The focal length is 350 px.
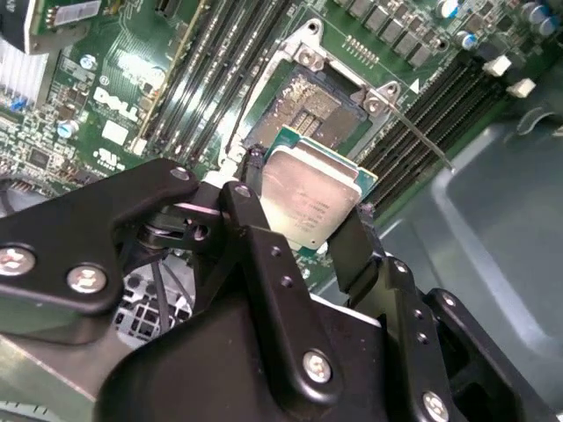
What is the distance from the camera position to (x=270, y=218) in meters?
0.151

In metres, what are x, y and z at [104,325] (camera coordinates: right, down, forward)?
(-0.031, 0.021, 0.062)

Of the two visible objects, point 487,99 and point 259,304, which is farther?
point 487,99

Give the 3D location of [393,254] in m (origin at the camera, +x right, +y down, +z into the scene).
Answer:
(0.075, 0.031, 0.231)

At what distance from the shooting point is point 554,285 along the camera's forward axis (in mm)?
140

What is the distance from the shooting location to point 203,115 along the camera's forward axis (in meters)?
0.205

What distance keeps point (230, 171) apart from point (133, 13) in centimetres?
10.0

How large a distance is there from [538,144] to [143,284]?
299 millimetres

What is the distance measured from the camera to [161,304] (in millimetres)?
236

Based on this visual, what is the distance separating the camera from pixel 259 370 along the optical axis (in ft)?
0.211

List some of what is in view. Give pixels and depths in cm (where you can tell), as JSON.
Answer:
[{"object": "cpu", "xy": [310, 195], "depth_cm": 14.7}, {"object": "thin wire lever", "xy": [427, 141]}]

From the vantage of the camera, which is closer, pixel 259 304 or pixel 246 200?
pixel 259 304

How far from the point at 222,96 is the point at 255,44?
0.111ft

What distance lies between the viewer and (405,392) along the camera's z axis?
0.069 m

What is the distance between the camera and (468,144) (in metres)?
0.216

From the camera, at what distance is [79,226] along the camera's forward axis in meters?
0.071

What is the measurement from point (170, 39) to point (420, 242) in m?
0.185

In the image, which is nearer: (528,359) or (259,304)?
(259,304)
